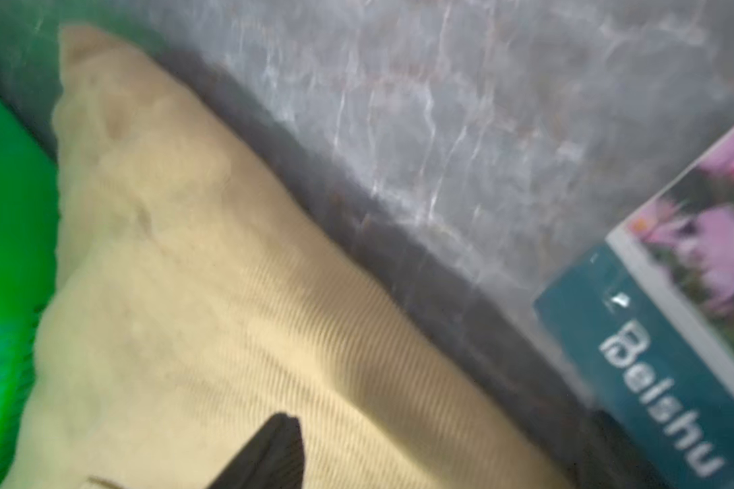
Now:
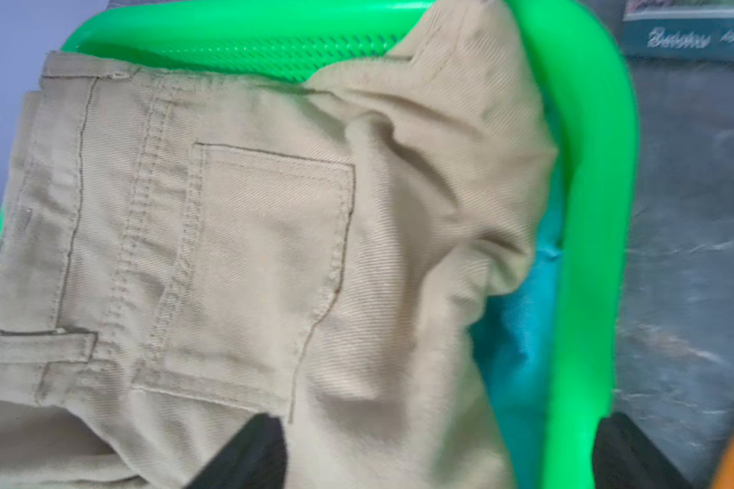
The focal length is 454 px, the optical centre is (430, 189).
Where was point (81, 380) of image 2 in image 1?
out of view
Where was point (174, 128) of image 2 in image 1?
out of view
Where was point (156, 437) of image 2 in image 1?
out of view
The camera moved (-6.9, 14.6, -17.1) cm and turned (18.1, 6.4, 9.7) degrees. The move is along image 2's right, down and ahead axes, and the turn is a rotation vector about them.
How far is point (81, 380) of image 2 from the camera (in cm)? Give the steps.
In image 1: out of view, so can't triangulate
Estimated depth ≈ 23.2 cm
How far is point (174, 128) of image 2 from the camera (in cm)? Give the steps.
In image 1: out of view, so can't triangulate
Estimated depth ≈ 25.1 cm
